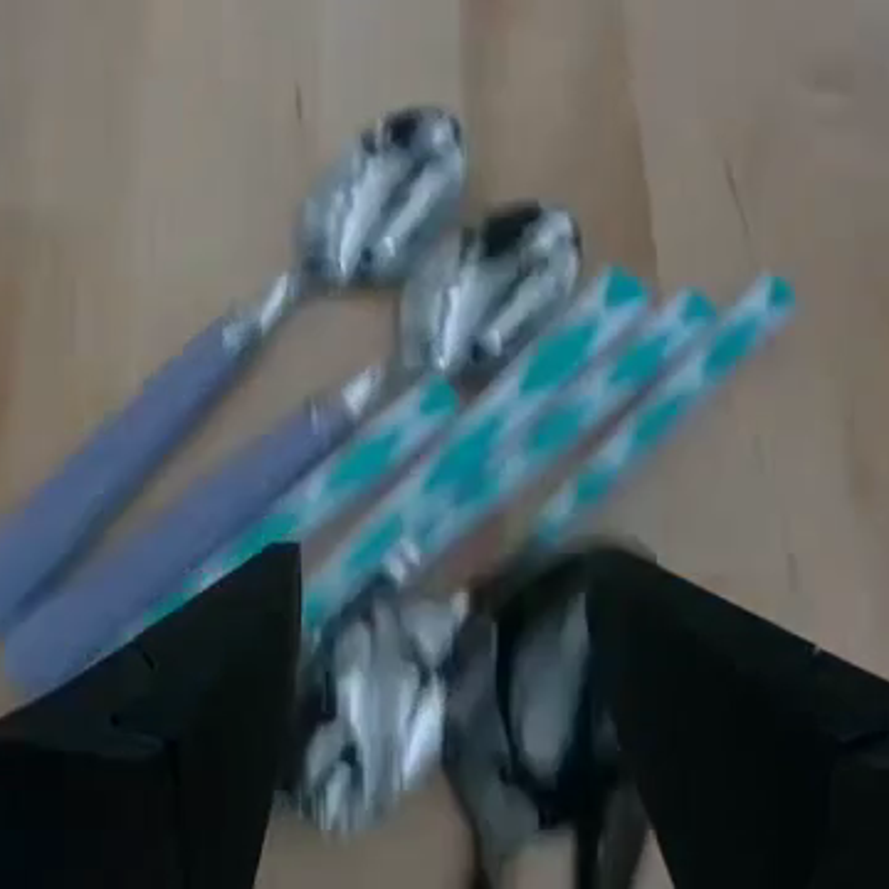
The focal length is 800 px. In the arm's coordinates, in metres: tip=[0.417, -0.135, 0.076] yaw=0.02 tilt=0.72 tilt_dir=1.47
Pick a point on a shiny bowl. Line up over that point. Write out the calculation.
Shiny bowl: pixel (369, 717)
Spot straight below the gripper: (405, 649)
Offset right in the image ≈ -0.008 m
Offset up in the image ≈ -0.014 m
Image right, in the arm's axes = (cos(yaw), sin(yaw)) = (cos(0.02), sin(0.02)) = (1.000, 0.020)
Image up, in the arm's axes = (-sin(yaw), cos(yaw)) = (-0.020, 1.000)
Move = offset right · image right + offset up · image up = -0.008 · (1.000, 0.020) + (-0.014) · (-0.020, 1.000) = (-0.008, -0.014) m
New position = tip + move = (0.417, -0.135) + (-0.008, -0.014) = (0.409, -0.149) m
Length of the move = √((-0.008)² + (-0.014)²) = 0.016 m
Lined up before moving (within 0.02 m)? 0.016 < 0.02, so yes
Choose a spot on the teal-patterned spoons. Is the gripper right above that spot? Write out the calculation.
Teal-patterned spoons: pixel (579, 408)
Spot straight below the gripper: (405, 649)
Offset right in the image ≈ 0.042 m
Offset up in the image ≈ 0.056 m
Image right, in the arm's axes = (cos(yaw), sin(yaw)) = (cos(0.02), sin(0.02)) = (1.000, 0.020)
Image up, in the arm's axes = (-sin(yaw), cos(yaw)) = (-0.020, 1.000)
Move = offset right · image right + offset up · image up = 0.042 · (1.000, 0.020) + 0.056 · (-0.020, 1.000) = (0.041, 0.057) m
New position = tip + move = (0.417, -0.135) + (0.041, 0.057) = (0.458, -0.078) m
Length of the move = √(0.041² + 0.057²) = 0.070 m
Lined up (within 0.02 m)? 0.070 ≥ 0.02, so no
